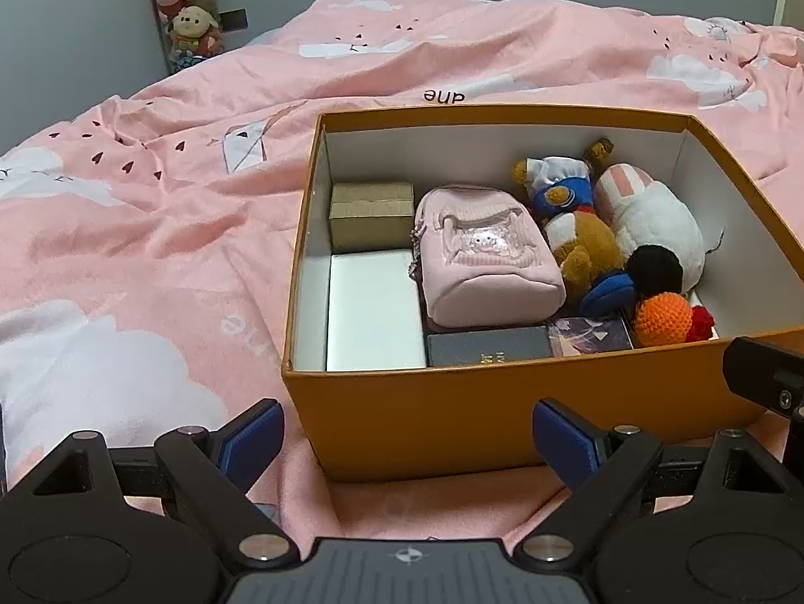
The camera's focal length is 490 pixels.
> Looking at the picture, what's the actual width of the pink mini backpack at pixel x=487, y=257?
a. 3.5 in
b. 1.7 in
a
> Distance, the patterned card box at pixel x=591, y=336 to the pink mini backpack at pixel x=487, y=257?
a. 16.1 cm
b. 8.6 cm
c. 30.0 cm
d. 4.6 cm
b
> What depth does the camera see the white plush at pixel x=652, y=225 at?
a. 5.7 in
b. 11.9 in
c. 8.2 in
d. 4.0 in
b
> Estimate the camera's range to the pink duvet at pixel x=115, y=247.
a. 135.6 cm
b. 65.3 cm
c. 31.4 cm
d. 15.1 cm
c
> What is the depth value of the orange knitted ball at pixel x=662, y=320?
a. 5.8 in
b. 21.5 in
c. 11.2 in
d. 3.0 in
c
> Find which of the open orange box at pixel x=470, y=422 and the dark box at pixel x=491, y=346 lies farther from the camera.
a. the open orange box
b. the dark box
b
